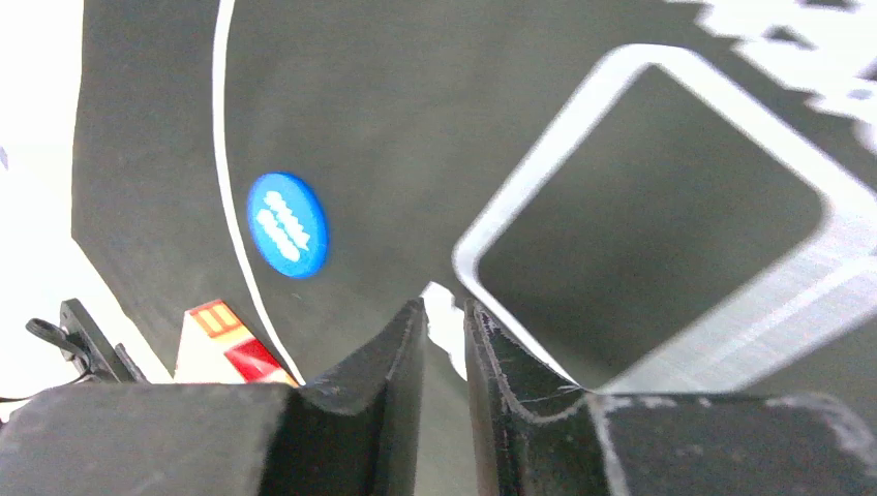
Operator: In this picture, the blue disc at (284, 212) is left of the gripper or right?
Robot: Left.
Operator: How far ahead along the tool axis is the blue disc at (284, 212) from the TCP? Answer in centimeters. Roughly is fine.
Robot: Approximately 7 cm.
